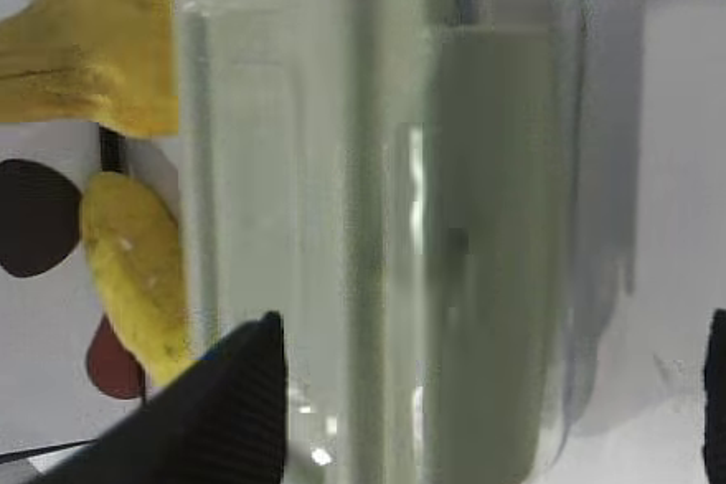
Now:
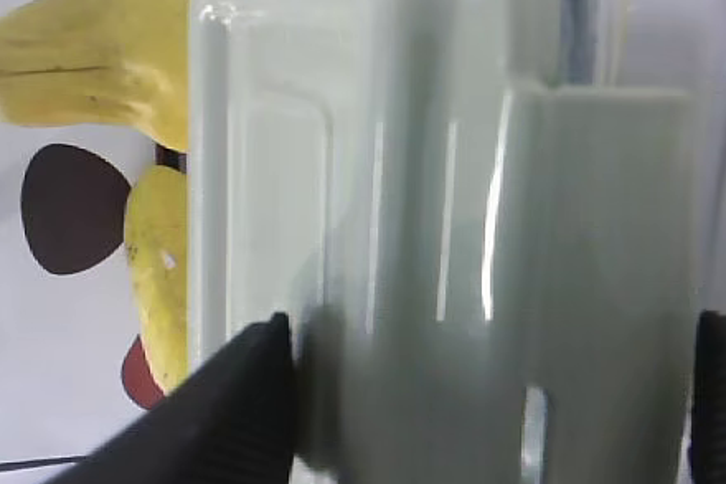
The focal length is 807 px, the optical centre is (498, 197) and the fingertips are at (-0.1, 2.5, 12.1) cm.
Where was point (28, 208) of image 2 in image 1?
out of view
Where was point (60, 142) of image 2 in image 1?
[14, 157]
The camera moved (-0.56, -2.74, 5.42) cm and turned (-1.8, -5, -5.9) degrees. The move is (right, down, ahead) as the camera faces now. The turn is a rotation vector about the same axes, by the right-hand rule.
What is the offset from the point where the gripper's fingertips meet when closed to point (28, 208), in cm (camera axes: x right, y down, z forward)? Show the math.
Match in image 1: out of view, so can't triangulate
Estimated depth ~ 31.1 cm
Right of the camera ~ -17.9 cm
Down from the camera ~ 0.4 cm
Offset = (right, down, depth) - fingertips = (-17.9, 0.4, 31.1) - (-0.1, 2.5, 12.1) = (-17.8, -2.1, 19.0) cm
Is that point where the fingertips would close? no
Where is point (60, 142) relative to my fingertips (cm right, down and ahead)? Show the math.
Match in image 1: (14, 157)
Lens distortion: small
With the camera's turn undone = (14, 157) rotated by (1.8, 5, 5.9) degrees = (111, 90)
Shift in y = 90 - 142 = -52 px
Pixels from centre = 90 - 197 = -107 px
Depth = (focal length * move down - pixels from centre * move ahead) / shift = (807 * (-2.74) - (-107) * 5.42) / (-52) = (-2211.18 - (-579.94)) / (-52) = -1631.24 / (-52) = 31.4 cm
Right of the camera ~ -16.9 cm
Down from the camera ~ -2.1 cm
Offset = (right, down, depth) - fingertips = (-16.9, -2.1, 31.4) - (-0.1, 2.5, 12.1) = (-16.8, -4.6, 19.3) cm
Is that point where the fingertips would close? no
